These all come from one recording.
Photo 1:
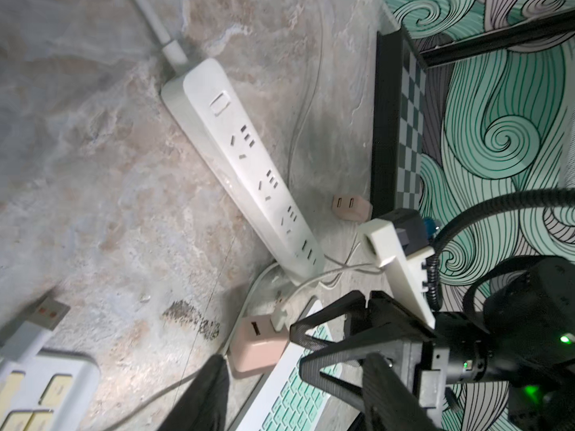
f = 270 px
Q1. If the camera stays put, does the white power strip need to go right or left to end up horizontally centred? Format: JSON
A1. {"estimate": "right"}

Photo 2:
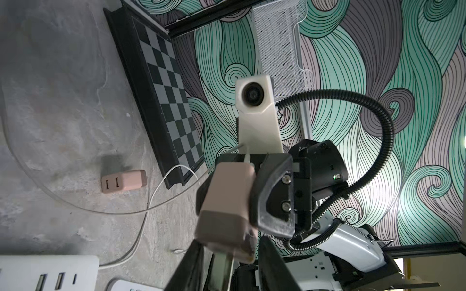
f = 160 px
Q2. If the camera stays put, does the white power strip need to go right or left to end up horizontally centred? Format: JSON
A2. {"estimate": "right"}

